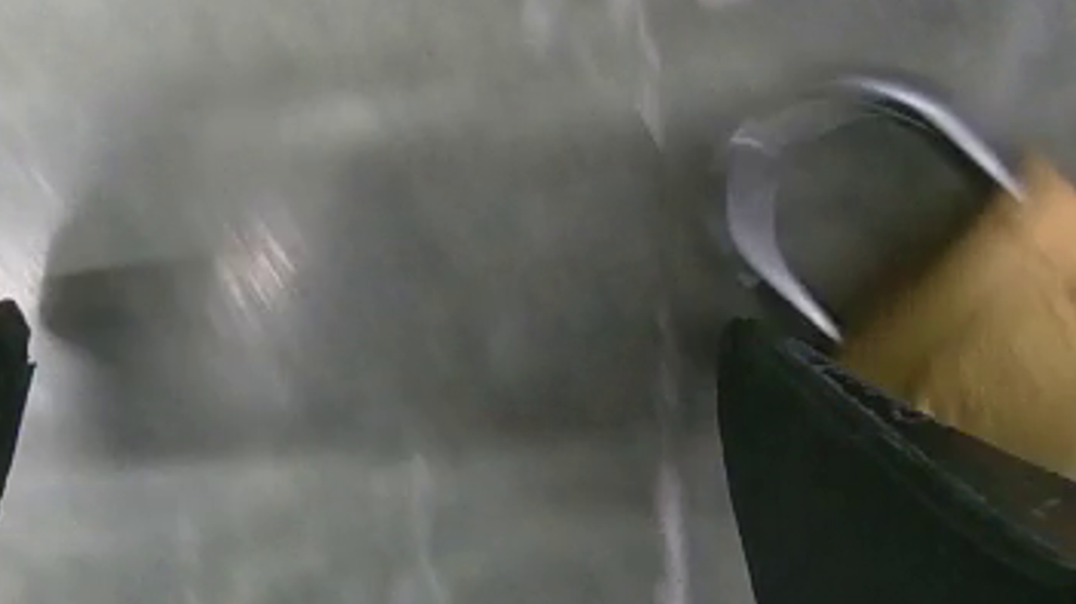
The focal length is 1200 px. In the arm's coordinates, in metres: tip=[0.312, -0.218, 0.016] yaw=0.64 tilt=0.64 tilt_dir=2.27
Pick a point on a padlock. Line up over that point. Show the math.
Padlock: pixel (1043, 341)
Spot straight below the gripper: (372, 322)
Error right in the picture ≈ 0.079 m
Error up in the picture ≈ 0.005 m
Picture right, in the arm's axes = (cos(yaw), sin(yaw)) = (cos(0.64), sin(0.64)) = (0.802, 0.597)
Picture up, in the arm's axes = (-sin(yaw), cos(yaw)) = (-0.597, 0.802)
Move = error right × picture right + error up × picture up = 0.079 × (0.802, 0.597) + 0.005 × (-0.597, 0.802) = (0.060, 0.051) m
Target = tip + move = (0.312, -0.218) + (0.060, 0.051) = (0.372, -0.167) m
Distance to move = √(0.060² + 0.051²) = 0.079 m
Lined up already (within 0.02 m)? 0.079 ≥ 0.02, so no
